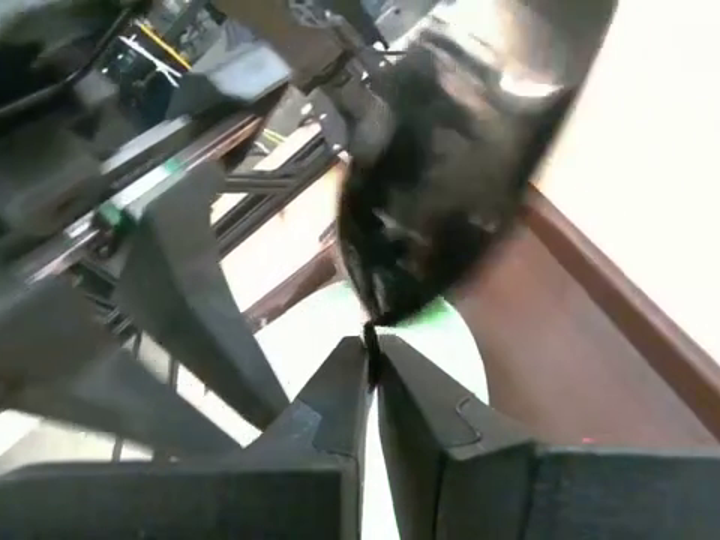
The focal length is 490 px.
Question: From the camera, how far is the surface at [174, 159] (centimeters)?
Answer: about 13.3 centimeters

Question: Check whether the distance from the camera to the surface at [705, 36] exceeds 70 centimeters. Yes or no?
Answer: no

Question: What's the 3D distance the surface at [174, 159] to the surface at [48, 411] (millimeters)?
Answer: about 72 millimeters

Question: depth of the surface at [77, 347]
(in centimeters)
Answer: about 10.3 centimeters

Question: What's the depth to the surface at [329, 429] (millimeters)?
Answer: about 64 millimeters

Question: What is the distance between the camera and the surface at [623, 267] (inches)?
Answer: about 12.4 inches

